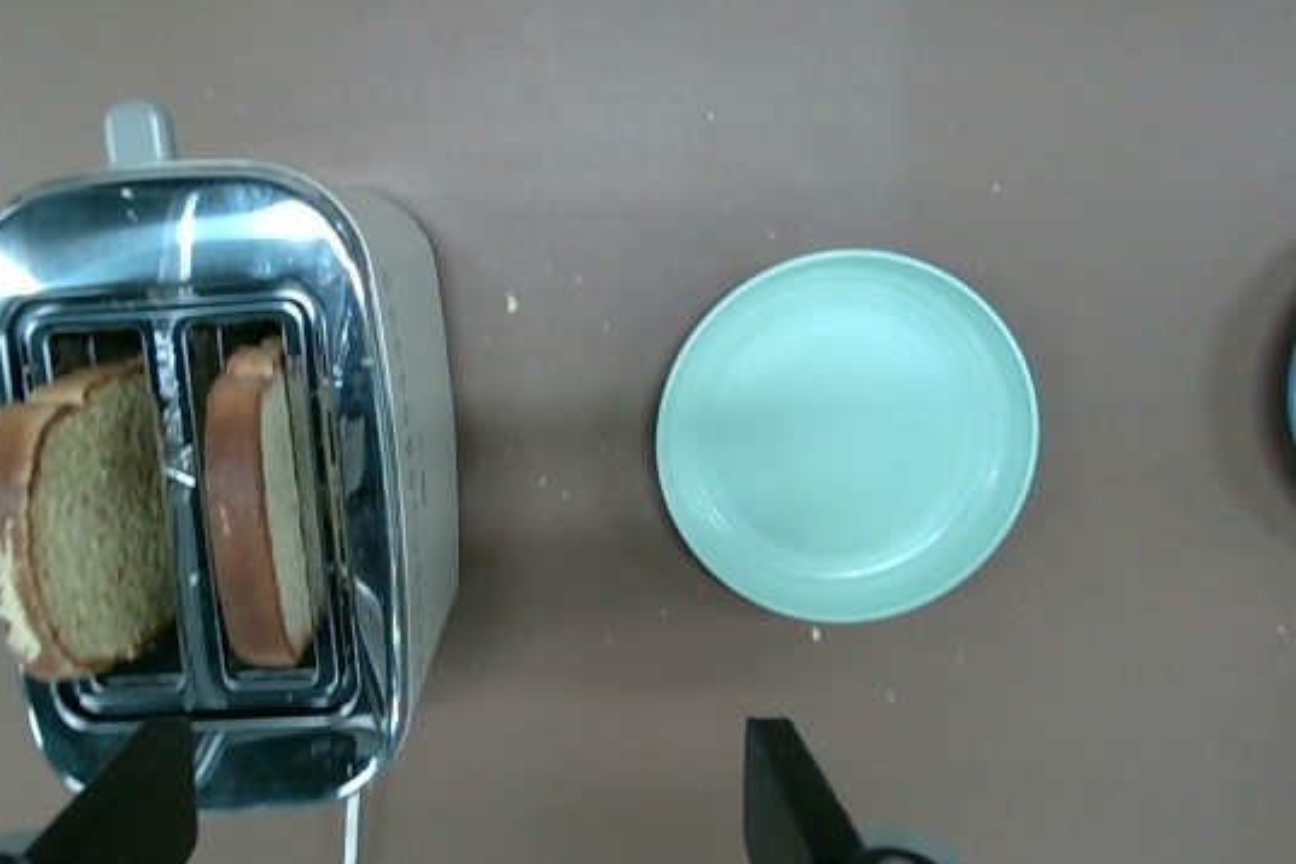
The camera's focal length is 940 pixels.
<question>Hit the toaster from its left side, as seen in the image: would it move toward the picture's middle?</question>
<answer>yes</answer>
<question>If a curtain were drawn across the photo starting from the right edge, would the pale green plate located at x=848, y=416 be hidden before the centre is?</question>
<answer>yes</answer>
